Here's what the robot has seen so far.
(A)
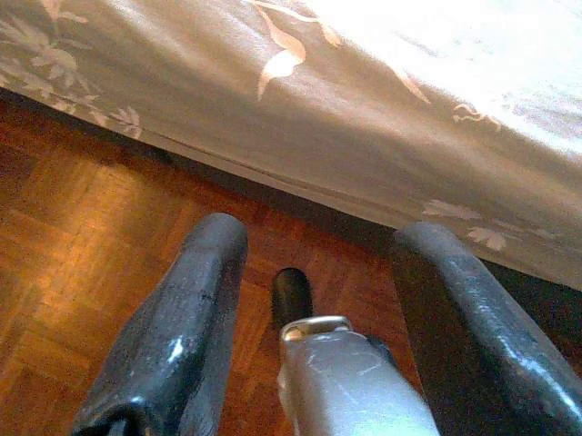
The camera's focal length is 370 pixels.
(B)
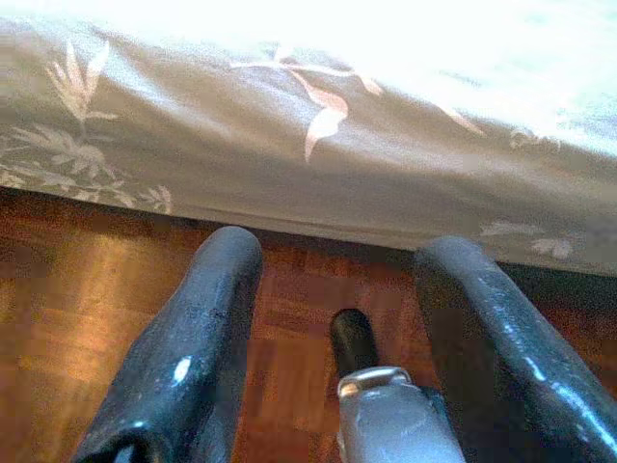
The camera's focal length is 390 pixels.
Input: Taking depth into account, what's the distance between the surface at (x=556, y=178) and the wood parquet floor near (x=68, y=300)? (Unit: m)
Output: 0.724
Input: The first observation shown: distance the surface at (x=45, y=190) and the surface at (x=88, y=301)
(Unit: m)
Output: 0.224
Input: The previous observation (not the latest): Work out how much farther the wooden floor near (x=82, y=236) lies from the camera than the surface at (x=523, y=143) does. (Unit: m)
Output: 0.408
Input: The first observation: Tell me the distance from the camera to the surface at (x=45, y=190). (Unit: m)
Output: 0.683
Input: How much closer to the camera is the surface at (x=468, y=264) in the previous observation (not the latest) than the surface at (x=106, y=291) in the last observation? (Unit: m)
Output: 0.592
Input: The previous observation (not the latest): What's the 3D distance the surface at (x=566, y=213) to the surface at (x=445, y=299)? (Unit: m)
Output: 0.298
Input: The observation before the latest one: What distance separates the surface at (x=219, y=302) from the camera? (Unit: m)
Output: 0.067
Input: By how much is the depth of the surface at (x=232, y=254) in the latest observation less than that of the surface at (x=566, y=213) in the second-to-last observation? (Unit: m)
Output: 0.212
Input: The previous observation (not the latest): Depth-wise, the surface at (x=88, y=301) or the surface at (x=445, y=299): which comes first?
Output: surface at (x=445, y=299)
